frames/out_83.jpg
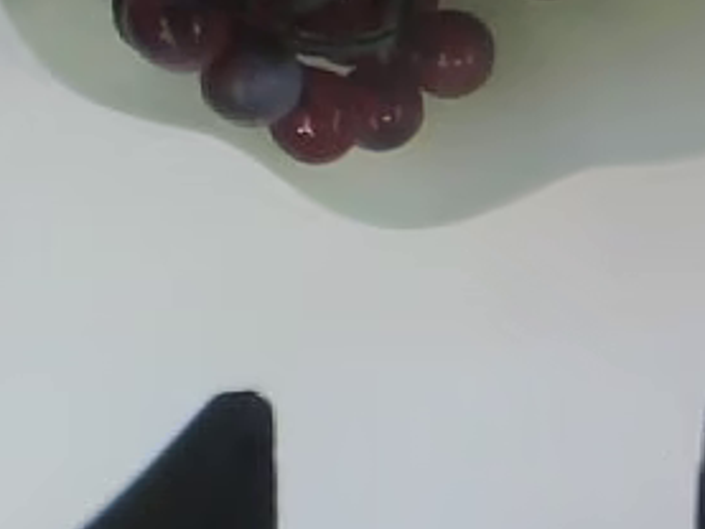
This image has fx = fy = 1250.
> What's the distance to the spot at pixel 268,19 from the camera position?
9.1 inches or so.
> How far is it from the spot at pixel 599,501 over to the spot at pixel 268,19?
Just about 6.4 inches.
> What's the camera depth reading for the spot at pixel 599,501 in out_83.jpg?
12.9 inches, roughly.
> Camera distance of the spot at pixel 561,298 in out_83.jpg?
It's 12.4 inches away.
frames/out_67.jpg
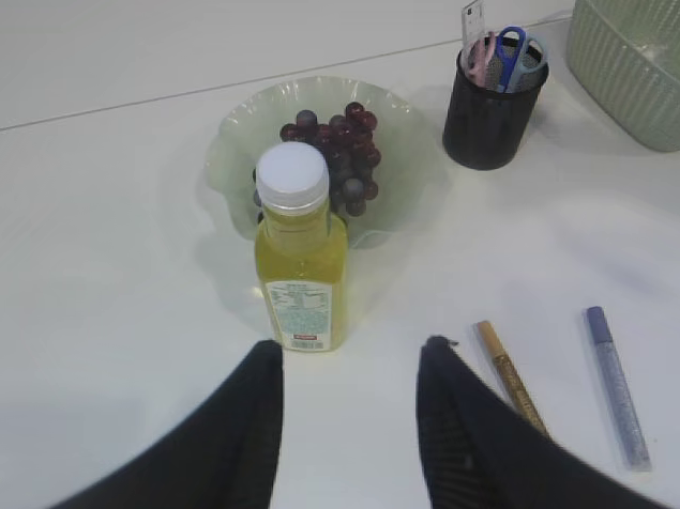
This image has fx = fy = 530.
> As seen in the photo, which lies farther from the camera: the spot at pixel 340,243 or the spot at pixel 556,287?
That would be the spot at pixel 556,287.
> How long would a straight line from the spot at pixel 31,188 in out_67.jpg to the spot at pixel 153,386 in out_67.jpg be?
Somewhere around 10.3 inches.
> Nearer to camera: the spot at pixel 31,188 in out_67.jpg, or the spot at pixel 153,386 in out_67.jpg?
Looks like the spot at pixel 153,386 in out_67.jpg.
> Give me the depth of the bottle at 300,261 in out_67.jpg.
Maybe 12.9 inches.
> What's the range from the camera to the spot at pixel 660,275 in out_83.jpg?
The camera is 12.4 inches from the spot at pixel 660,275 in out_83.jpg.
